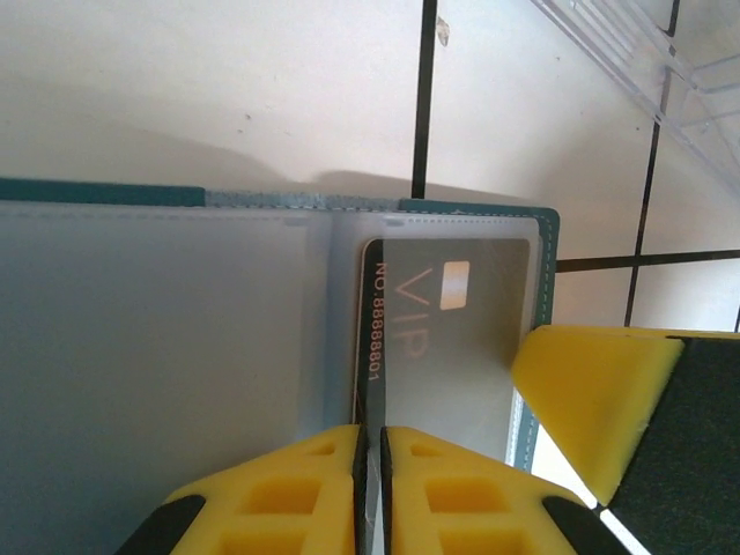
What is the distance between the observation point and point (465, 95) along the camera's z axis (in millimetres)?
109

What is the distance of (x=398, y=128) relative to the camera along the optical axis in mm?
101

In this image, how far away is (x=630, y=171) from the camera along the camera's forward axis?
0.150m

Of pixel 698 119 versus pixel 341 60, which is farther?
pixel 698 119

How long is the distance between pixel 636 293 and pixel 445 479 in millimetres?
131

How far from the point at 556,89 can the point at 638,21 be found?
0.041 meters

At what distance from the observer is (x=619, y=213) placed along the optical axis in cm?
15.1

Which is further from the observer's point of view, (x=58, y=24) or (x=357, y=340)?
(x=357, y=340)

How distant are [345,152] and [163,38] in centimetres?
3.8

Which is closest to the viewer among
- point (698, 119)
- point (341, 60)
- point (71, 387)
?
point (71, 387)

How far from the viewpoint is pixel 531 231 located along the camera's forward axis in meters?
0.120

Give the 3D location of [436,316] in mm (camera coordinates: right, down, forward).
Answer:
(16, 8, 104)

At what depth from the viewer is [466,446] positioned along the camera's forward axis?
0.117 m

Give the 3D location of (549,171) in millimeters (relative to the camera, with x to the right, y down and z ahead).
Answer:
(52, -31, 129)

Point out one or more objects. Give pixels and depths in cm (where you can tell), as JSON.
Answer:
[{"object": "grey card", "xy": [457, 347], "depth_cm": 10.9}, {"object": "clear box", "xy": [648, 69]}]

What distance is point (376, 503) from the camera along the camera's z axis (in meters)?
0.099

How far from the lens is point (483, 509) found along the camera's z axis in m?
0.070
